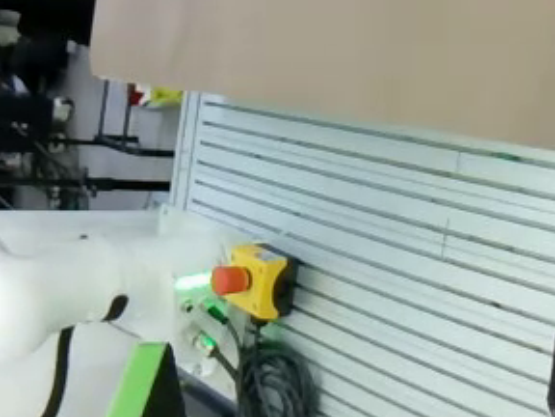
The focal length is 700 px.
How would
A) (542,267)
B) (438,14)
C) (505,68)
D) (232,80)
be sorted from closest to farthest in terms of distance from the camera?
(505,68)
(438,14)
(542,267)
(232,80)

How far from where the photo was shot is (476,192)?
705mm

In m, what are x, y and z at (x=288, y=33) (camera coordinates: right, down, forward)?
(0.009, -0.180, 0.713)

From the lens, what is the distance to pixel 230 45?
2.578ft

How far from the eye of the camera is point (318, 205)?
87.5cm

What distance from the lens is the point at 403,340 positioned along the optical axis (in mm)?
784

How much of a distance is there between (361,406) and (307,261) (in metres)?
0.195

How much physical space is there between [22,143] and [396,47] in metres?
2.747

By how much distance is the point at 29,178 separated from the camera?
9.753 ft

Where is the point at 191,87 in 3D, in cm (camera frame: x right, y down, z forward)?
(-10.6, -14.5, 84.2)

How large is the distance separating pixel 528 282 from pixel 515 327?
4.9 centimetres

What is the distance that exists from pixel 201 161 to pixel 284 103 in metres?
0.363

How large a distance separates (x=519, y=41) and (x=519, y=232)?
22.4 centimetres

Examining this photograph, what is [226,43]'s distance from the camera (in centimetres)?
79.0

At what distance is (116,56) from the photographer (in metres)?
0.984

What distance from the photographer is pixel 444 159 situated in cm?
73.4

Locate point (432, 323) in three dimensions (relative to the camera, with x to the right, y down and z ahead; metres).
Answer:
(0.168, 0.128, 0.753)

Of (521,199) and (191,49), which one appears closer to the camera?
(521,199)

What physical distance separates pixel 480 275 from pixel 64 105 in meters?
2.738

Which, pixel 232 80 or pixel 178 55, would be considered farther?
pixel 178 55

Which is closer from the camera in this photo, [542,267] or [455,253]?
[542,267]

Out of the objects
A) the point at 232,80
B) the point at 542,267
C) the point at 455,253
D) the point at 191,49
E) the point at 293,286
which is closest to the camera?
the point at 542,267

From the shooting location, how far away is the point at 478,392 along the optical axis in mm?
709
